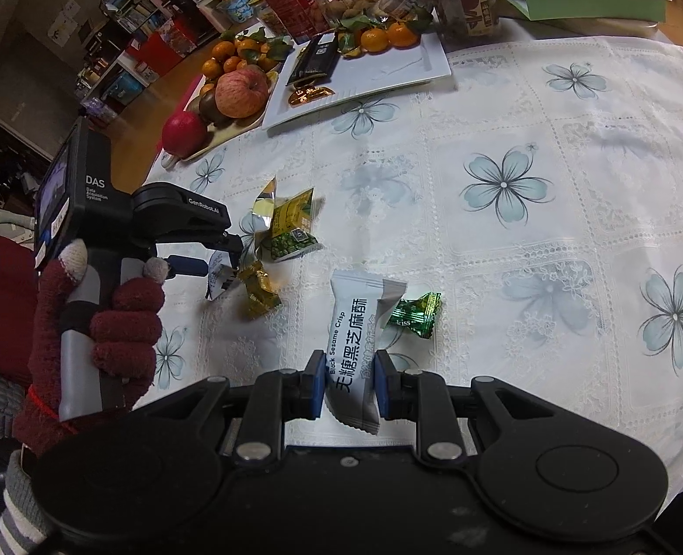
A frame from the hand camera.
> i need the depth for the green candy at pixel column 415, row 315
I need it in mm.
Roughly 224 mm from the viewpoint.
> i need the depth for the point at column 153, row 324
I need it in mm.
Roughly 183 mm from the viewpoint.
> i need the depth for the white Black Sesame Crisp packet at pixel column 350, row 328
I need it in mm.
Roughly 134 mm from the viewpoint.
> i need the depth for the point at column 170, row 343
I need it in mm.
Roughly 346 mm from the viewpoint.
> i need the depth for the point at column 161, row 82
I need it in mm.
Roughly 2140 mm from the viewpoint.
